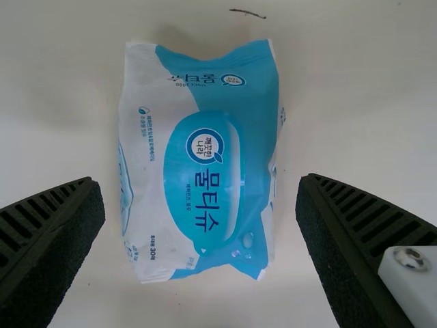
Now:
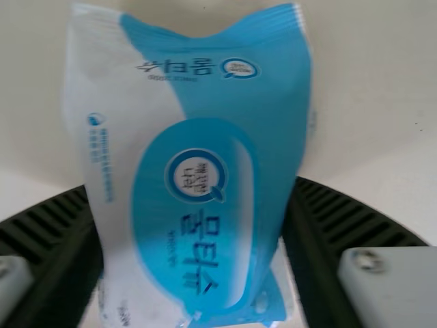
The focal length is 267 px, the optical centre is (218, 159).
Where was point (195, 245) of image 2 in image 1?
[204, 194]
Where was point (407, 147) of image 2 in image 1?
[356, 139]
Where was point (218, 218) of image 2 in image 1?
[218, 174]
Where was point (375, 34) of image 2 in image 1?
[326, 59]
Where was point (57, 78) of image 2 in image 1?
[105, 87]
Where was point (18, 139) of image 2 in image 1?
[74, 130]
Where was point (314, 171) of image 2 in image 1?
[288, 157]
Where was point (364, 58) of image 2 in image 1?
[320, 75]
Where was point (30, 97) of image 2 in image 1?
[86, 100]
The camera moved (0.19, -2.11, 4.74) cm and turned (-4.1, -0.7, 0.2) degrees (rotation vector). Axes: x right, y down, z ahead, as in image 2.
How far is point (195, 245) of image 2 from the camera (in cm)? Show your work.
Same point in image 1: (204, 194)
Lens distortion: small
Corrected for the turn = (204, 194) rotated by (4.1, 0.7, -0.2) degrees = (207, 175)
Disparity in y = 175 - 245 = -70 px
Pixels from centre = 175 - 159 = 16 px
Depth = (focal length * move down - pixels from centre * move ahead) / disparity = (267 * (-2.11) - 16 * 4.74) / (-70) = (-563.37 - 75.84) / (-70) = -639.21 / (-70) = 9.1 cm
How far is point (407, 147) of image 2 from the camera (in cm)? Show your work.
Same point in image 1: (356, 139)
Lens distortion: small
Corrected for the turn = (356, 139) rotated by (4.1, 0.7, -0.2) degrees = (361, 119)
Disparity in x = 361 - 407 = -46 px
Pixels from centre = 361 - 218 = 143 px
Depth = (focal length * move right - pixels from centre * move ahead) / disparity = (267 * 0.19 - 143 * 4.74) / (-46) = (50.73 - 677.82) / (-46) = -627.09 / (-46) = 13.6 cm
